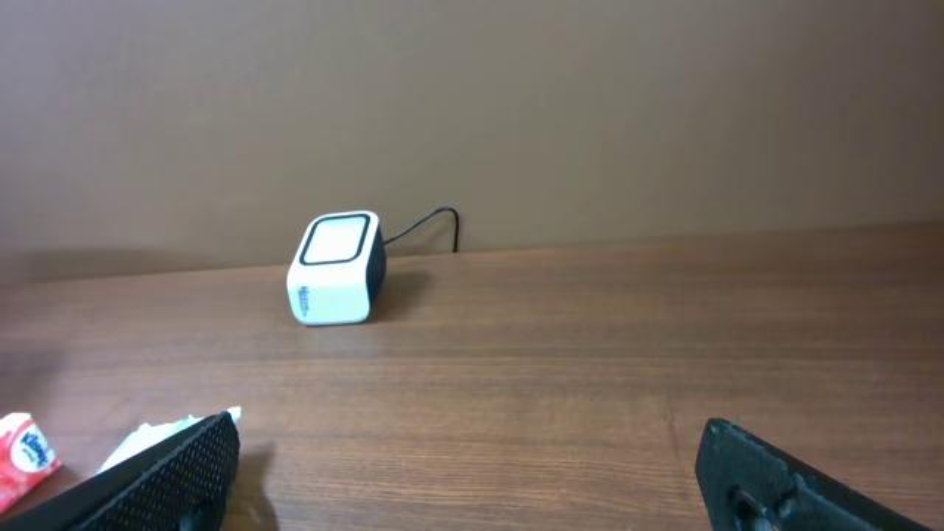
Input: In the image, does the gripper appear to the left of the white barcode scanner at (339, 266)?
Output: no
Input: Does moving the gripper forward 12 inches result in the fingertips stopping short of the long red packet at (27, 456)?
Output: no
Input: On the screen, to get to the long red packet at (27, 456), which vertical direction does the white barcode scanner at (339, 266) need to take?
Output: down
